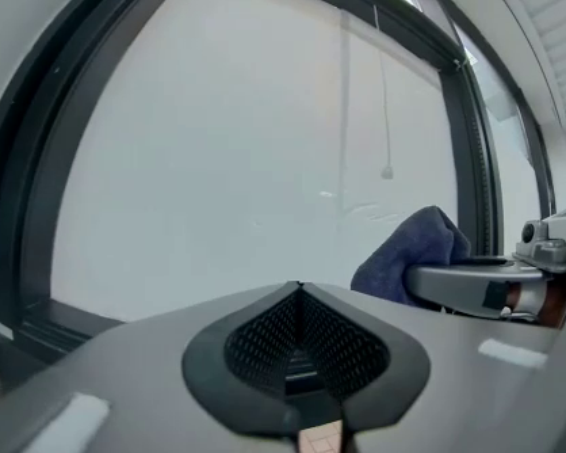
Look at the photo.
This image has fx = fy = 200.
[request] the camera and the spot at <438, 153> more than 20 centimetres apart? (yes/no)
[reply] Yes.
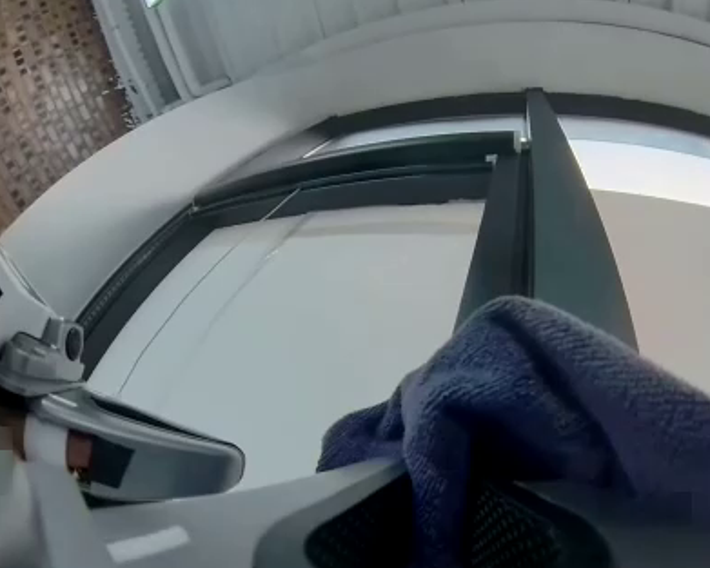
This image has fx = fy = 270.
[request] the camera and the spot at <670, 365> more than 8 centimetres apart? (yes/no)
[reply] Yes.
